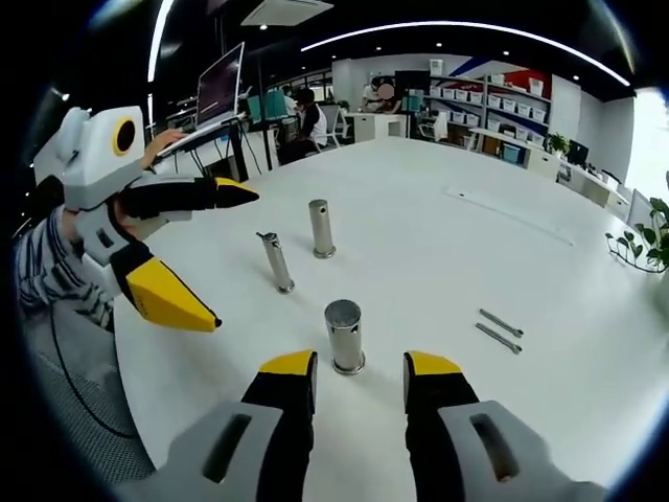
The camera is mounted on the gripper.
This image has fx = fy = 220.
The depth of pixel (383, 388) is 0.133 meters.
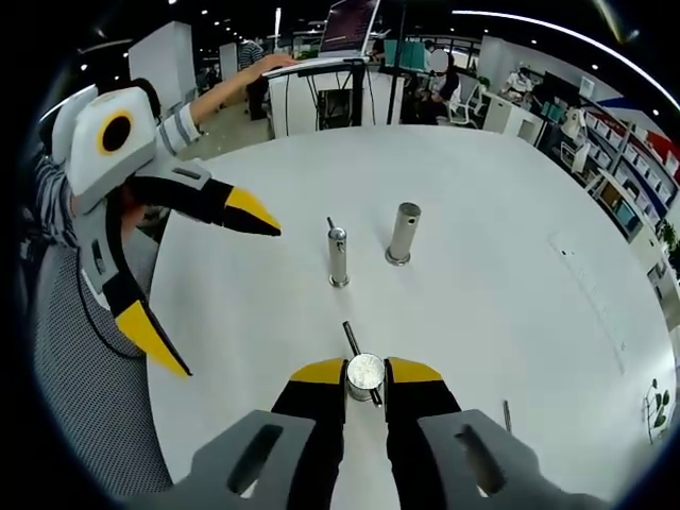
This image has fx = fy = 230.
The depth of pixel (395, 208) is 0.280 meters.
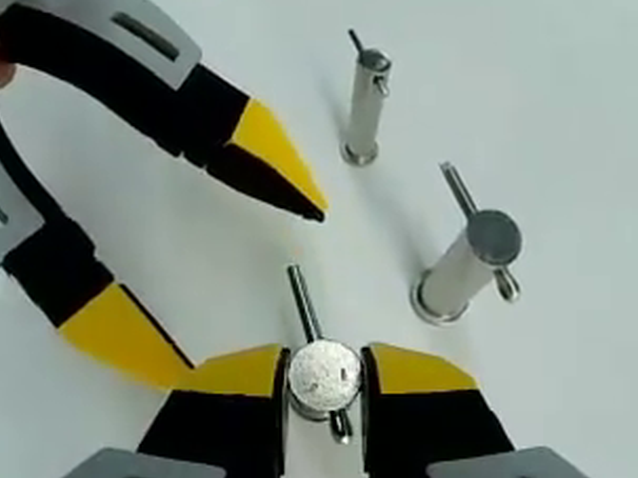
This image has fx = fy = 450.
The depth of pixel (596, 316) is 0.184 meters.
